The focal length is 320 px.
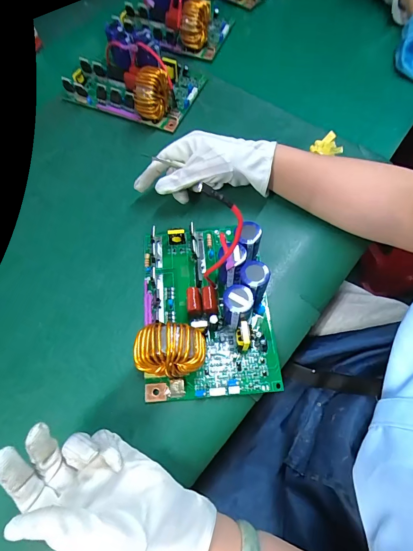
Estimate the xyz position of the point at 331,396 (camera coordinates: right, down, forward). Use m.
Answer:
(0.166, 0.160, 0.423)

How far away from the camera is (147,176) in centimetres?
39.4

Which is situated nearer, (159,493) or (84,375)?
(159,493)

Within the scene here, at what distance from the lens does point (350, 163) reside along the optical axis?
0.376m

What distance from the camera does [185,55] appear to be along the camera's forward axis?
55.4 cm

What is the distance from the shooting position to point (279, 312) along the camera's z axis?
0.358 meters

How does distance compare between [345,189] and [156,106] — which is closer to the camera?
[345,189]

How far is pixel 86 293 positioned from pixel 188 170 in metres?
0.184

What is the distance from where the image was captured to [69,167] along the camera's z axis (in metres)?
0.453

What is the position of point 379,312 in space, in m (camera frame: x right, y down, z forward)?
(0.279, 0.059, 0.516)

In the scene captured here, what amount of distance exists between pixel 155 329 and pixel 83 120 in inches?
15.00

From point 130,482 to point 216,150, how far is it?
0.336 m

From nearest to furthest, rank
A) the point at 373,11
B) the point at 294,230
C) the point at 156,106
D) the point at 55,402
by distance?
the point at 55,402 < the point at 294,230 < the point at 156,106 < the point at 373,11

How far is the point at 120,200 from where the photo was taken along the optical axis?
428 mm

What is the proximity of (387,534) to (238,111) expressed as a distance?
0.517 meters

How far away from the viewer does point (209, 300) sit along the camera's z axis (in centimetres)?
33.3

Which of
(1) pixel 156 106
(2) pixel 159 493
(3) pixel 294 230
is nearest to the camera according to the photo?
(2) pixel 159 493

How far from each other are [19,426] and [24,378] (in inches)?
1.80

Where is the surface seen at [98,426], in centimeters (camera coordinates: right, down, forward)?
(-10.4, 14.5, 30.7)

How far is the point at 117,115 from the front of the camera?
48.8cm

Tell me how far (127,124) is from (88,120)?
6.5 cm

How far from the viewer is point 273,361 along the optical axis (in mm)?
329

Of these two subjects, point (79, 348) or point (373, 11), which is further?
point (373, 11)
